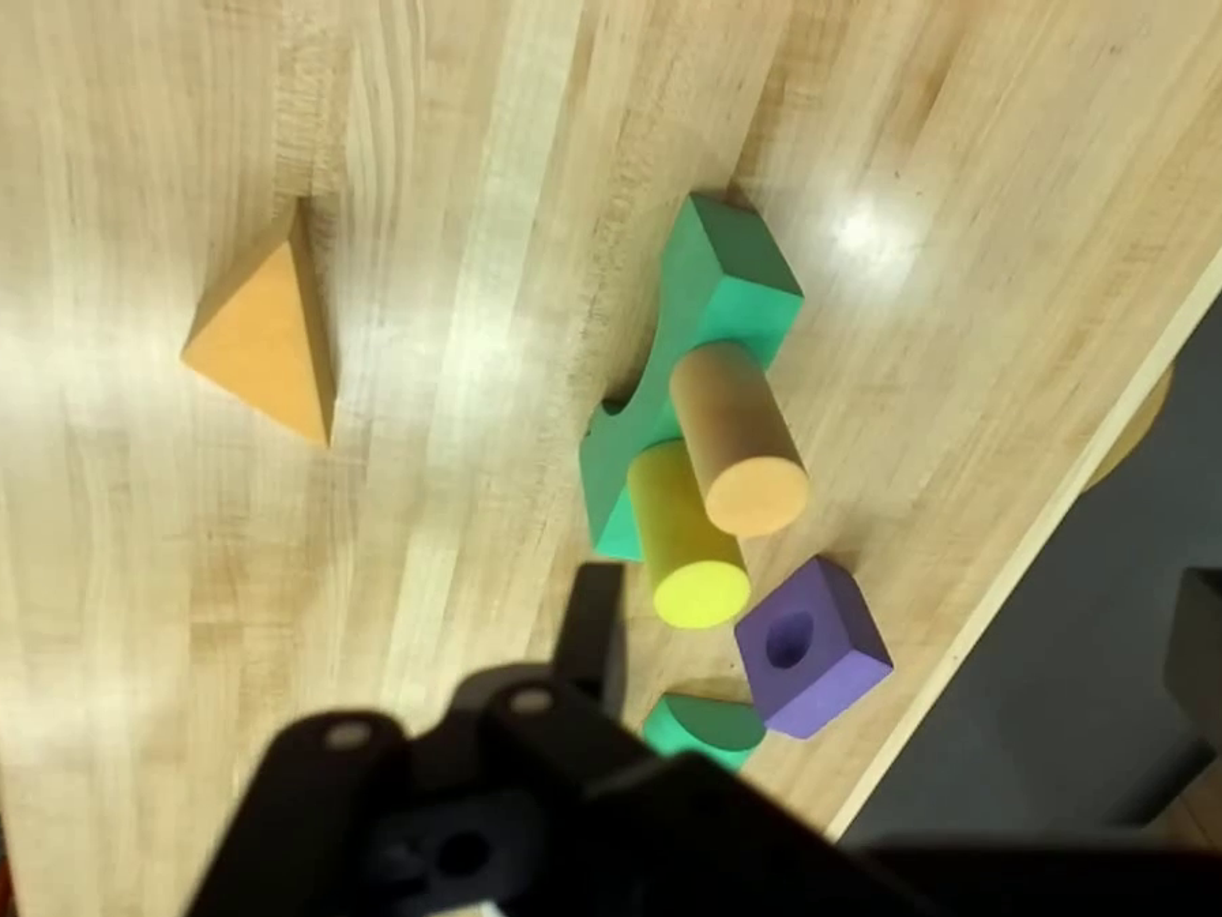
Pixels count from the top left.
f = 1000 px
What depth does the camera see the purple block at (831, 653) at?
It's about 22.0 in away.
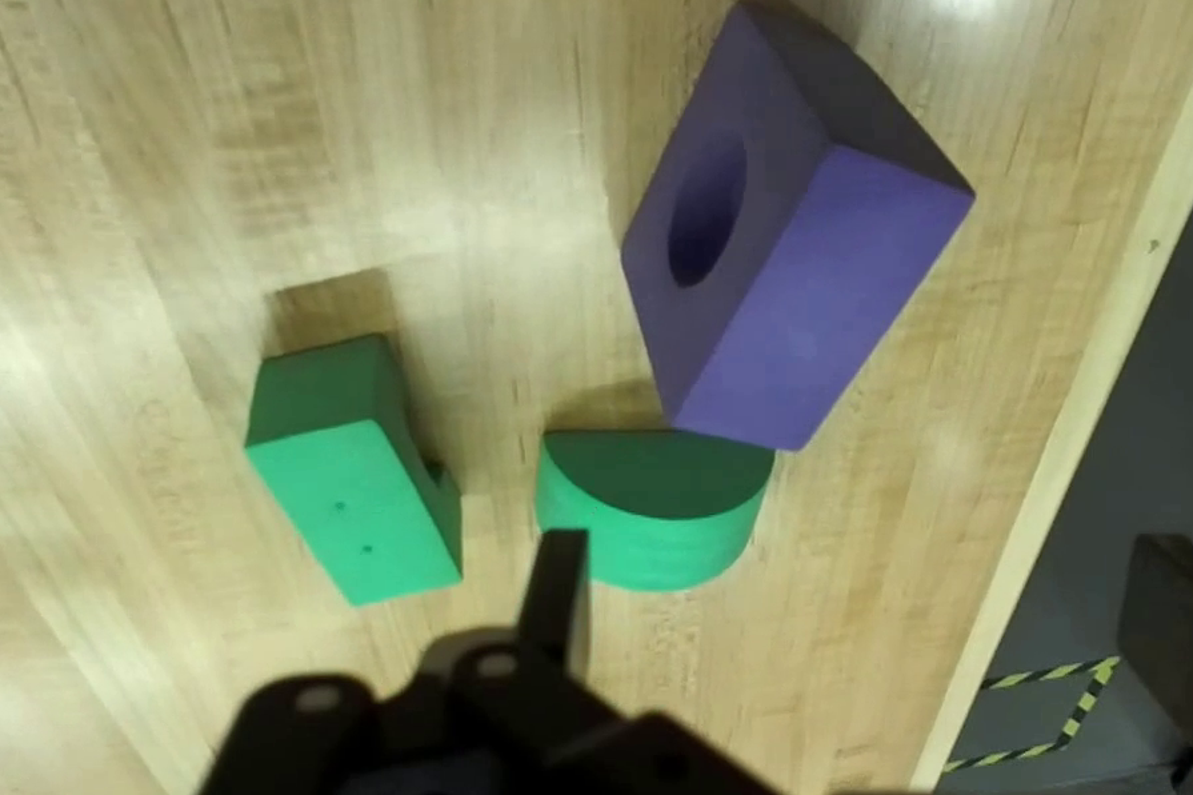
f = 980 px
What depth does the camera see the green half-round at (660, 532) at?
It's about 12.0 in away.
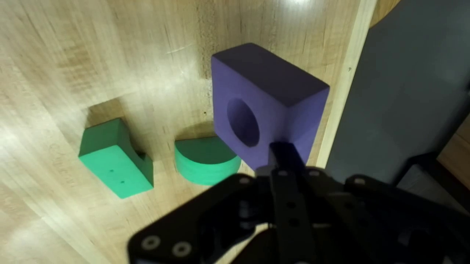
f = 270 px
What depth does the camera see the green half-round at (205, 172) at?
It's about 11.2 in away.
